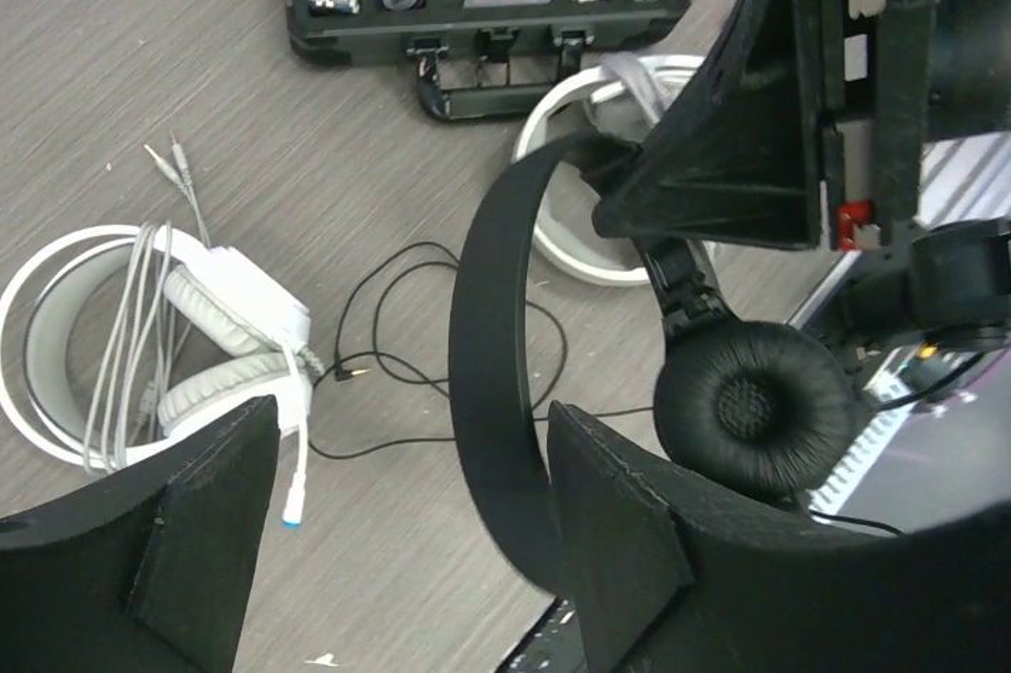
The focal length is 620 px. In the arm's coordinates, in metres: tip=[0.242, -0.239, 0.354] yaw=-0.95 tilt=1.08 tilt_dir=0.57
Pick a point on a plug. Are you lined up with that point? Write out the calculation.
Plug: at (294, 512)
Where the gripper would land if it went straight down: (373, 444)
Error right in the picture ≈ -0.047 m
Error up in the picture ≈ -0.041 m
Picture right, in the arm's axes = (cos(yaw), sin(yaw)) = (cos(-0.95), sin(-0.95)) = (0.582, -0.813)
Picture up, in the arm's axes = (-sin(yaw), cos(yaw)) = (0.813, 0.582)
Move = error right × picture right + error up × picture up = -0.047 × (0.582, -0.813) + (-0.041) × (0.813, 0.582) = (-0.061, 0.014) m
Goal = tip + move = (0.242, -0.239) + (-0.061, 0.014) = (0.181, -0.225) m
Distance to move = √((-0.061)² + 0.014²) = 0.063 m
Lined up (within 0.02 m)? 0.063 ≥ 0.02, so no
